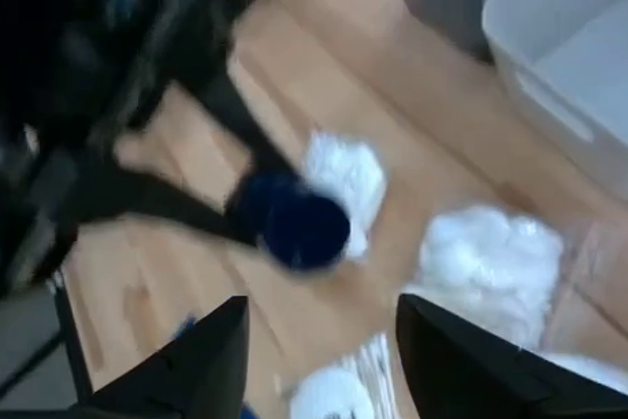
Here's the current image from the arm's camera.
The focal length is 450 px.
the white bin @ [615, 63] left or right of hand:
right
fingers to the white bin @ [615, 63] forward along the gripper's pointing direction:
21 cm
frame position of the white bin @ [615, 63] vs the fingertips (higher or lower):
higher
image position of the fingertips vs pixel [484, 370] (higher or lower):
higher
